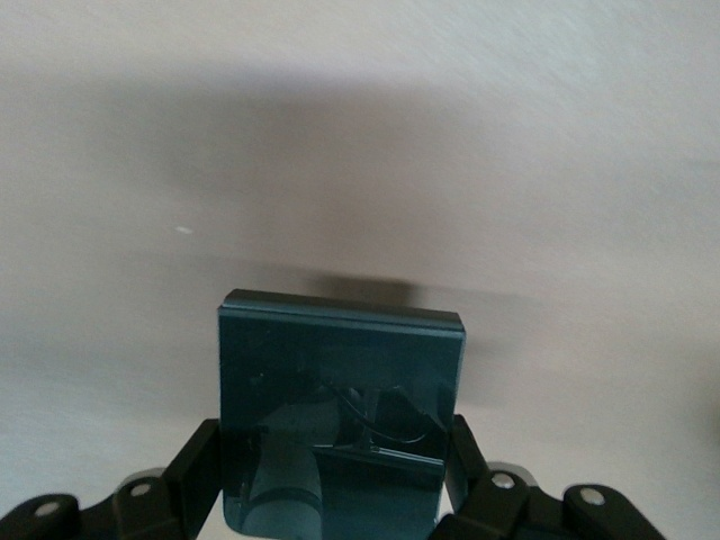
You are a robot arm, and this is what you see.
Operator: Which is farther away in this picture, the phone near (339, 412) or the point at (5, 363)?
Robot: point at (5, 363)
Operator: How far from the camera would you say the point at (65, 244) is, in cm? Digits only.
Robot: 16.3
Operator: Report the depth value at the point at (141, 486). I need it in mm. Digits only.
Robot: 108
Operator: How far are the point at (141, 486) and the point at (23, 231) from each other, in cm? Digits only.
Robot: 11.3
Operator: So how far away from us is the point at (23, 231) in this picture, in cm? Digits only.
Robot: 16.2
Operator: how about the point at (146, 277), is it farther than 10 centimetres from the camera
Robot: yes
